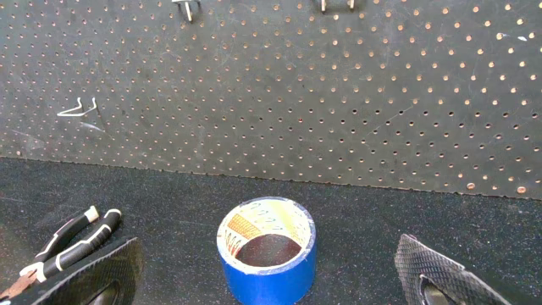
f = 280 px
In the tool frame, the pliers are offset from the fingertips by 23 cm left, 17 cm down and 13 cm forward.
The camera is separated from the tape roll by 30 cm.
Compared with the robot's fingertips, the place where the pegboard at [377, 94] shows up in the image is higher.
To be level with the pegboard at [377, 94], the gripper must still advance 24 cm.
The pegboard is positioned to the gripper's right.
